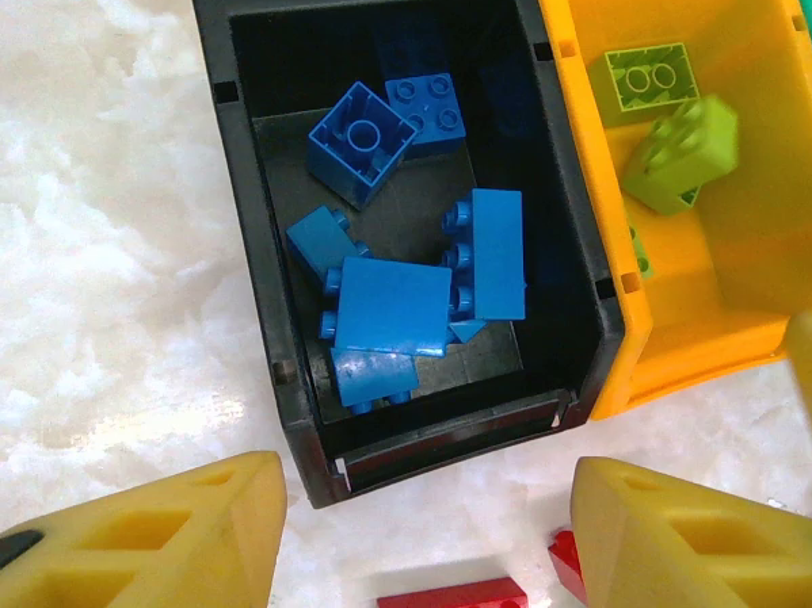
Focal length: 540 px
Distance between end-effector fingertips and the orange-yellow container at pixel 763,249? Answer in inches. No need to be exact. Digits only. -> 9
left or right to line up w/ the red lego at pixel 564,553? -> right
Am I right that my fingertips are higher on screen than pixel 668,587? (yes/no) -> yes
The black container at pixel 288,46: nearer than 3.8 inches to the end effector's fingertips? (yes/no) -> no
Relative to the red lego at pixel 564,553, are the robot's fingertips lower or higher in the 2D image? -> higher
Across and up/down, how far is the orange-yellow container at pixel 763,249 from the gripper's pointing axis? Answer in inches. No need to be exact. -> right 6 and down 1
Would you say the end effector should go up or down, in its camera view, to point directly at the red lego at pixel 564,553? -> down
